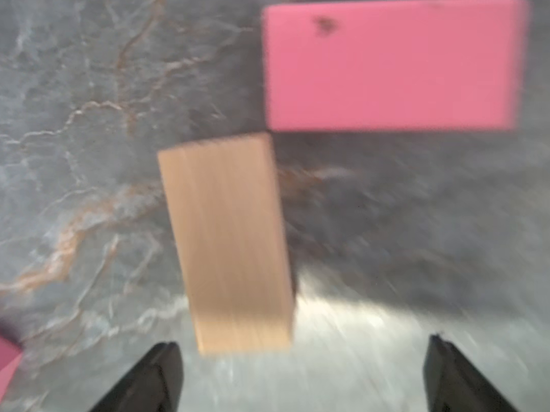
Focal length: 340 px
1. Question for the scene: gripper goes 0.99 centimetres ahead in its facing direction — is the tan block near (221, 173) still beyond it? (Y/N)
Y
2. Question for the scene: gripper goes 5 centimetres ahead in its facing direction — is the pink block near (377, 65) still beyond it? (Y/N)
N
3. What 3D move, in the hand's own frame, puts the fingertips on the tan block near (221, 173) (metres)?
0.02 metres left, 0.05 metres up and 0.02 metres forward
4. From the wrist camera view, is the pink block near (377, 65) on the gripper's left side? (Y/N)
N
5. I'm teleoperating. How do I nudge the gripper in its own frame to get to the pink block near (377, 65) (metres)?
0.02 metres right, 0.07 metres up and 0.02 metres forward
